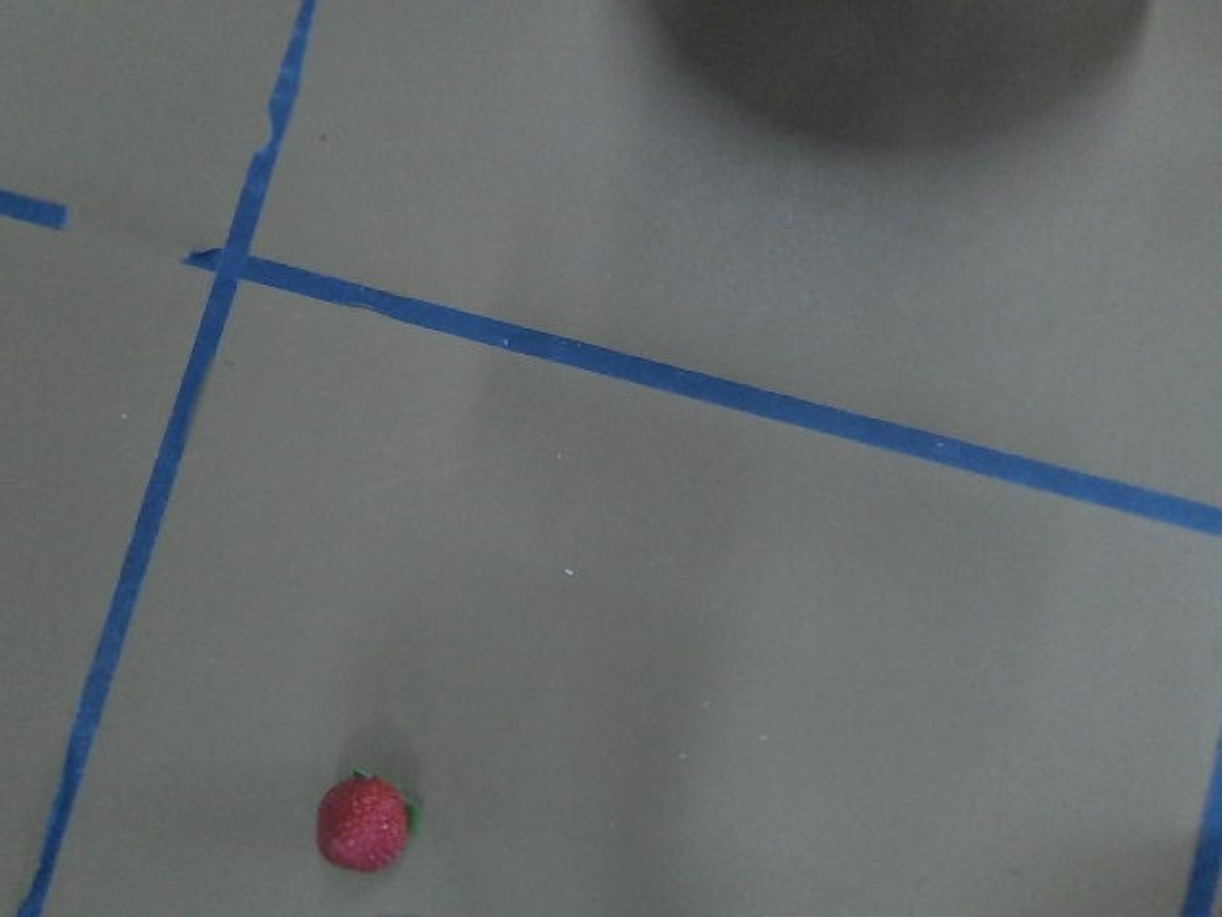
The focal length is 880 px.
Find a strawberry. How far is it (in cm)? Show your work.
Position in the image: (367, 820)
Edge pixels: (321, 802), (406, 845)
Apparent span = sqrt((406 - 321)^2 + (845 - 802)^2) = 95 px
Physical span ≈ 3.3 cm
Depth = focal length * physical span / apparent span = 880 * 3.3 / 95 = 30.6 cm
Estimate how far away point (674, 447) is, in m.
0.33
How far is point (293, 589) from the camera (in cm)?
33.2
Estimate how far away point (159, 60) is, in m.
0.35
